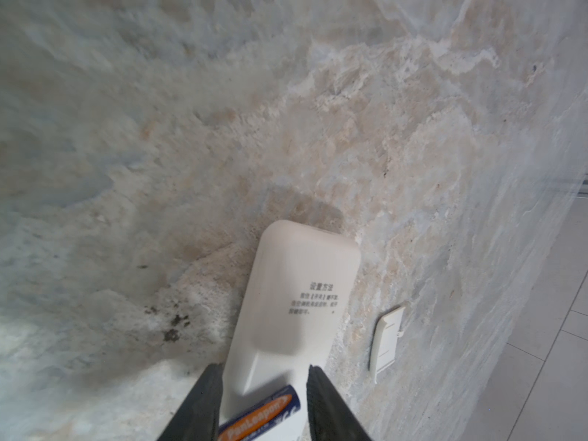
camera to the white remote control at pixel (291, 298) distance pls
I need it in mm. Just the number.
96
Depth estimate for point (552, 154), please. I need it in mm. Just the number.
341
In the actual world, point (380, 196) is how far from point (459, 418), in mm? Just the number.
463
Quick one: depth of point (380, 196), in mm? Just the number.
152
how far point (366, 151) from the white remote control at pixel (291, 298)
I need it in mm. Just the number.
83
